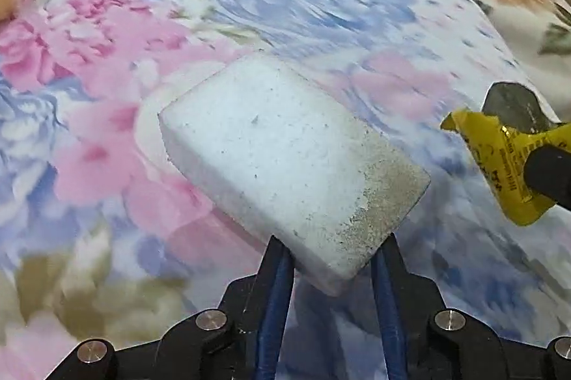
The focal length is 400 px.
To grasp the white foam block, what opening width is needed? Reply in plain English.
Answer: Somewhere near 1.9 in.
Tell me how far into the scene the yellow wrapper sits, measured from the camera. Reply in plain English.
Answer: 5.8 in.
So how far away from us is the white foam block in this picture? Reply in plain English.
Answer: It's 4.6 in away.
